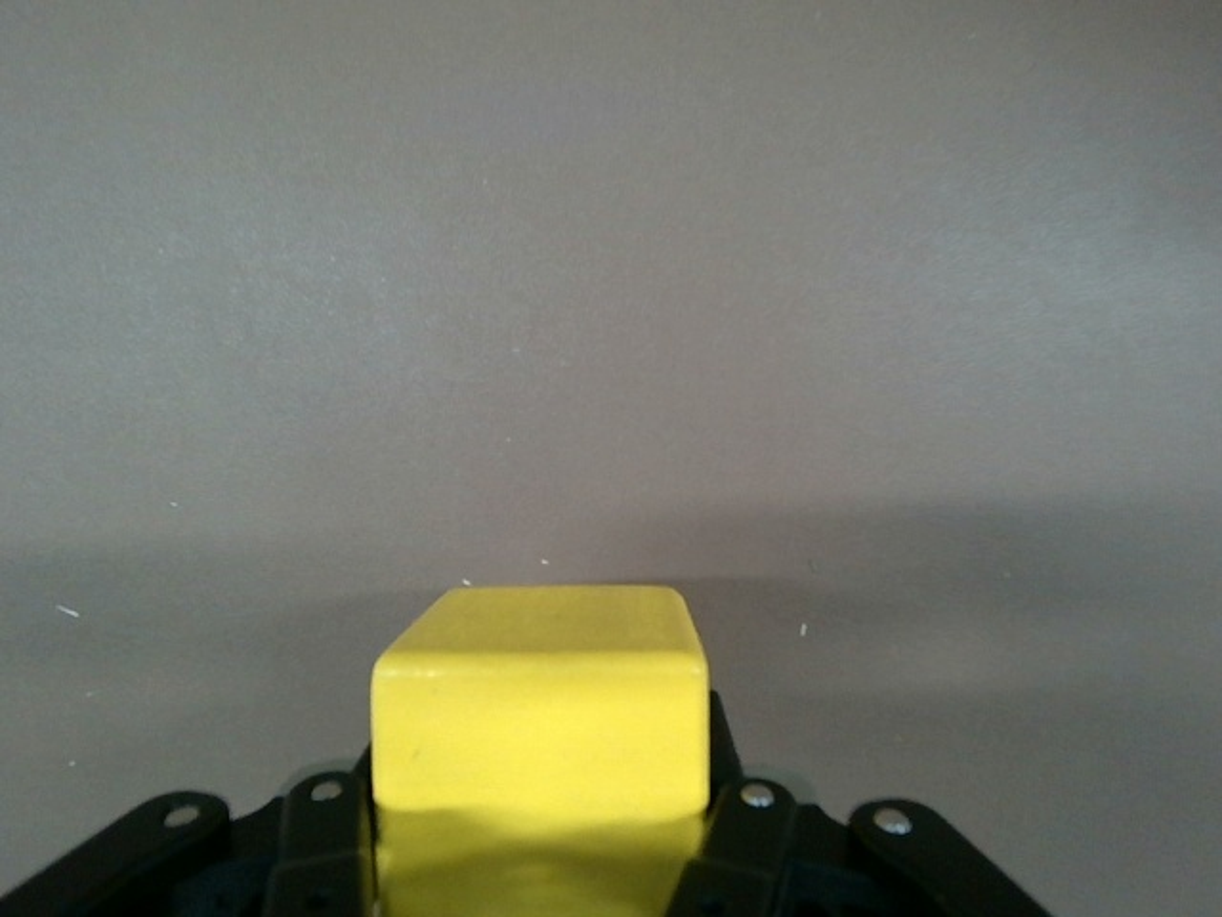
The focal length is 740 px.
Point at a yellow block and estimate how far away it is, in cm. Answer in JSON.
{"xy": [541, 715], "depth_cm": 10.4}
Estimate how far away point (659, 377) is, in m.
0.19
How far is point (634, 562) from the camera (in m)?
0.20
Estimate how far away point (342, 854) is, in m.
0.10
